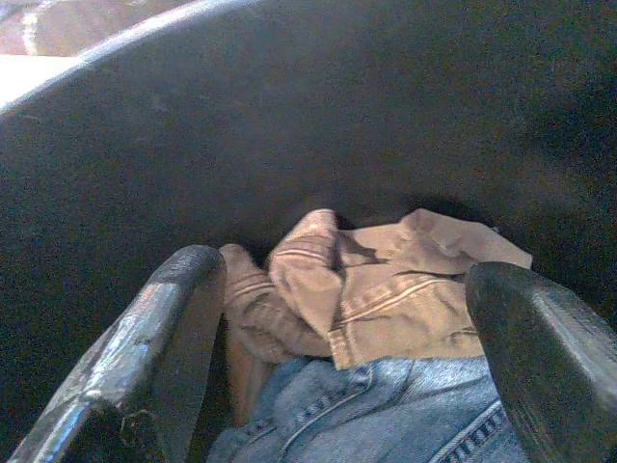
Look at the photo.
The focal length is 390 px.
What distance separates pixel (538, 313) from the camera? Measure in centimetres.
7.1
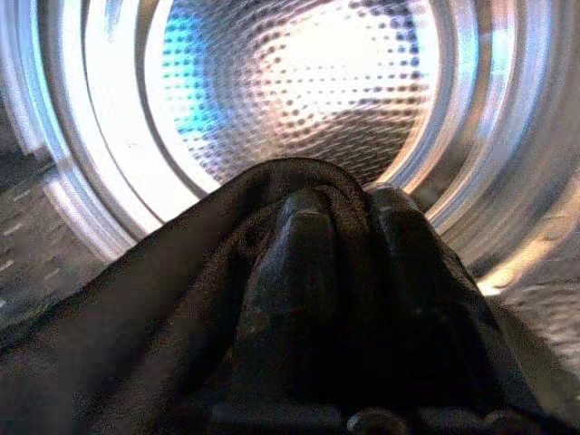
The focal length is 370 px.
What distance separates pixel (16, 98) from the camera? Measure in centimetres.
42.0
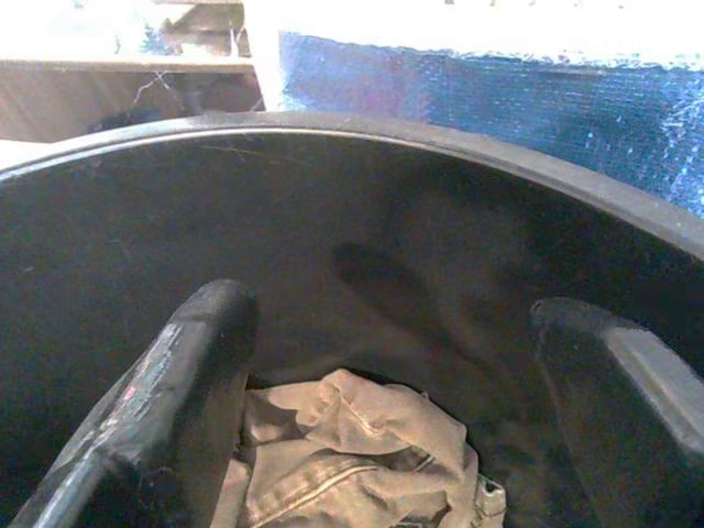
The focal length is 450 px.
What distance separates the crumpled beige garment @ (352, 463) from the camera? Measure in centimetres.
20.9
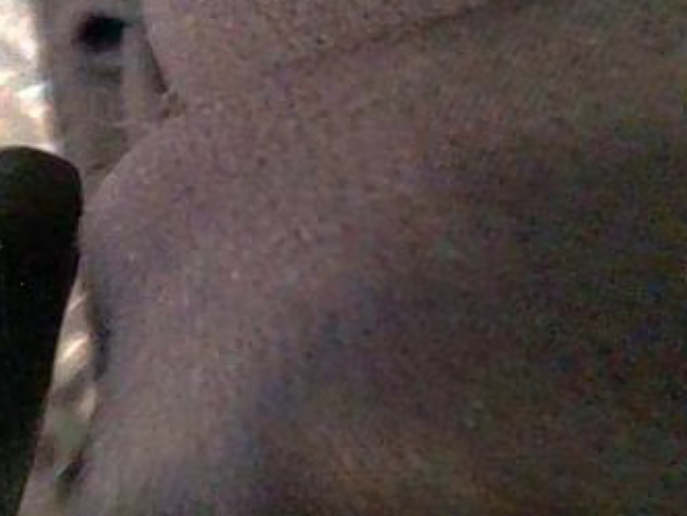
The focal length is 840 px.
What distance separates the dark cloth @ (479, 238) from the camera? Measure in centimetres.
5.8
